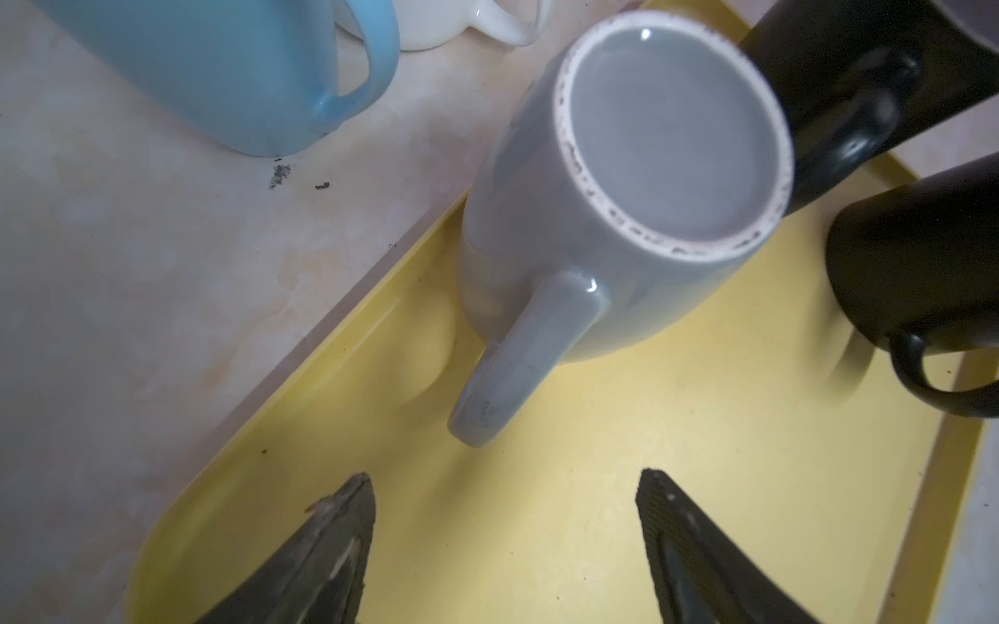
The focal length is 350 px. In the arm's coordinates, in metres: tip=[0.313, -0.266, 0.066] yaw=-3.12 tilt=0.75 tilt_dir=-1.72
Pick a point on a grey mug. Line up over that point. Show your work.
Grey mug: pixel (621, 190)
Spot straight below the gripper: (485, 463)
Error right in the image ≈ 0.015 m
Error up in the image ≈ 0.060 m
Image right, in the arm's axes = (cos(yaw), sin(yaw)) = (cos(-3.12), sin(-3.12)) = (-1.000, -0.022)
Image up, in the arm's axes = (-sin(yaw), cos(yaw)) = (0.022, -1.000)
Move = error right × image right + error up × image up = 0.015 × (-1.000, -0.022) + 0.060 × (0.022, -1.000) = (-0.014, -0.060) m
Target = tip + move = (0.313, -0.266) + (-0.014, -0.060) = (0.299, -0.326) m
Length of the move = √((-0.014)² + (-0.060)²) = 0.062 m
Lined up before the move (within 0.02 m)? 0.062 ≥ 0.02, so no
